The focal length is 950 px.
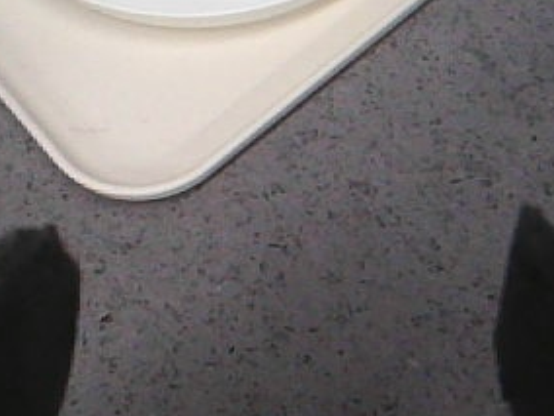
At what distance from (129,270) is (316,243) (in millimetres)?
59

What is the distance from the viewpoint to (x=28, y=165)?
31.8cm

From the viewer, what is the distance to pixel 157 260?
11.93 inches

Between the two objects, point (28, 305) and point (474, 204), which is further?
point (474, 204)

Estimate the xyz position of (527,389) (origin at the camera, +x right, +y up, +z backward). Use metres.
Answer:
(0.028, -0.020, -0.112)

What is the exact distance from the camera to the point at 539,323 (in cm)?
10.8

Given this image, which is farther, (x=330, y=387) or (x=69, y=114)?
(x=69, y=114)

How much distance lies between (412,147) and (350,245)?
4.0 cm

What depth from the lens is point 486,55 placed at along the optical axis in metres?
0.33

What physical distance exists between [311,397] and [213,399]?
0.03 metres

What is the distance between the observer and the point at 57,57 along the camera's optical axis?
1.088ft

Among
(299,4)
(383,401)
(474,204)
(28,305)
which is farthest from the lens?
(299,4)

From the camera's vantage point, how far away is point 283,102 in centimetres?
31.4

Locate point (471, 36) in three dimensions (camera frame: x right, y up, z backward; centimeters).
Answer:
(6.8, 6.0, -32.9)

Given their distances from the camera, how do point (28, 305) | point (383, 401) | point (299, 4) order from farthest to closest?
1. point (299, 4)
2. point (383, 401)
3. point (28, 305)

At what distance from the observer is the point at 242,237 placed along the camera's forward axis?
0.30 m

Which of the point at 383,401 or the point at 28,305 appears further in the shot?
the point at 383,401

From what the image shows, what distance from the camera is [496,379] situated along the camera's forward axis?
28.3 cm

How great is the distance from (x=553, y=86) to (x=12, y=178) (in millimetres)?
182

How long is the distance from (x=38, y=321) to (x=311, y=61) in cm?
22.9

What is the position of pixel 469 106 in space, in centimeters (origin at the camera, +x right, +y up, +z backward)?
(6.4, 3.4, -31.8)

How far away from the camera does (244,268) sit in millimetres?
301

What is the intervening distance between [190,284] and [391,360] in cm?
6.5
